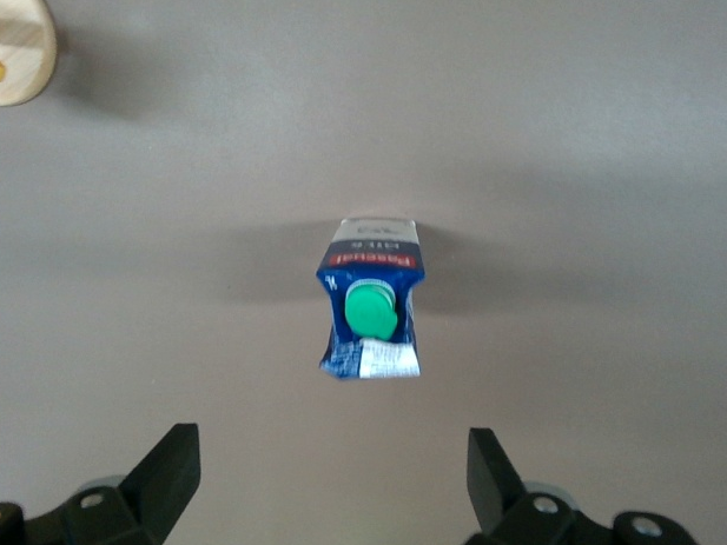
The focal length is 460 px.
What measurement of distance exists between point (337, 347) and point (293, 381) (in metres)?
0.253

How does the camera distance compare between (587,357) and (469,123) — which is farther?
(587,357)

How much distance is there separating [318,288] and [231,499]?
312 mm

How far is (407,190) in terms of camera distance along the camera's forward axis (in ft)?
1.512

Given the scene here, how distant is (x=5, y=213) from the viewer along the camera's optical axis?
0.482m

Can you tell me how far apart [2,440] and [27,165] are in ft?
1.154

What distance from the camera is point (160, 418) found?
54.8 centimetres

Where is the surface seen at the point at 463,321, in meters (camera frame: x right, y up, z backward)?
(0.109, -0.054, -0.498)

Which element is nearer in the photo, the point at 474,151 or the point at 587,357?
the point at 474,151

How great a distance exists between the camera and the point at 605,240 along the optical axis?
468mm

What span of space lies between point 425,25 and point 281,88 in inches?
5.76

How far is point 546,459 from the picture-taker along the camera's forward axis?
0.543 meters

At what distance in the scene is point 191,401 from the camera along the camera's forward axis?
54.0 centimetres

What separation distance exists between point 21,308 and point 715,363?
0.781 m

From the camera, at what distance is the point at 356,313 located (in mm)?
285

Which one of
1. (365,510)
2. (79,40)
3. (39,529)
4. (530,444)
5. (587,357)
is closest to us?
(39,529)

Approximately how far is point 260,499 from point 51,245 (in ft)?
1.283

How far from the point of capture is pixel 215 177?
46.4 centimetres

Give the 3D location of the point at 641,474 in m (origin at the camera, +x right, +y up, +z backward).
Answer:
(0.337, -0.246, -0.544)

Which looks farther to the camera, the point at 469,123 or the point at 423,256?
the point at 423,256

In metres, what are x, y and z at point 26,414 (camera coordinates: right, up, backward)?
(-0.414, -0.175, -0.552)

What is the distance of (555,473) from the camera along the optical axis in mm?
548

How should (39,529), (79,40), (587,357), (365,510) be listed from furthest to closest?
(365,510), (587,357), (79,40), (39,529)
